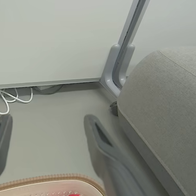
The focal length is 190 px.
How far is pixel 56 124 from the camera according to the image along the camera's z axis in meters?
0.709

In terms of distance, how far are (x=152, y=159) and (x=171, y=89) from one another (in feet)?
0.686

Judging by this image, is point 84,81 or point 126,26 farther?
point 84,81

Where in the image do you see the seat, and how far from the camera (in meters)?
(195, 128), 0.461 meters

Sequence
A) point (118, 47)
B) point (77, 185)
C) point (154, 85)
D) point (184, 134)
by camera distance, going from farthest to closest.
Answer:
point (118, 47) > point (154, 85) > point (184, 134) > point (77, 185)

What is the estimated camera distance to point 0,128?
3.28 inches

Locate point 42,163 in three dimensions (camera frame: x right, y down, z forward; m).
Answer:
(-0.168, 0.202, 0.561)

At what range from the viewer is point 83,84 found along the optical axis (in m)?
0.988

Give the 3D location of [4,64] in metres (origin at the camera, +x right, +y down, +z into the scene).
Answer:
(-0.336, -0.125, 0.639)

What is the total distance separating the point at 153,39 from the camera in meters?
0.927

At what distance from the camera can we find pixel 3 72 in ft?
2.157

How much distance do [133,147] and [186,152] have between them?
278 mm

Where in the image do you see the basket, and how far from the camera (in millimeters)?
[38,191], 372 millimeters

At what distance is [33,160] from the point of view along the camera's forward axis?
1.820 ft

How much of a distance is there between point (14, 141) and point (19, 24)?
1.276 ft

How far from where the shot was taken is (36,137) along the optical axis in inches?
24.82

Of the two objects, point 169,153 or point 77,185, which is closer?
point 77,185

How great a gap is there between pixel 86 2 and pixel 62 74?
28.6cm

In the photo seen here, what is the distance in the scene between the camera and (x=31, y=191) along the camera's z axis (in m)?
0.363
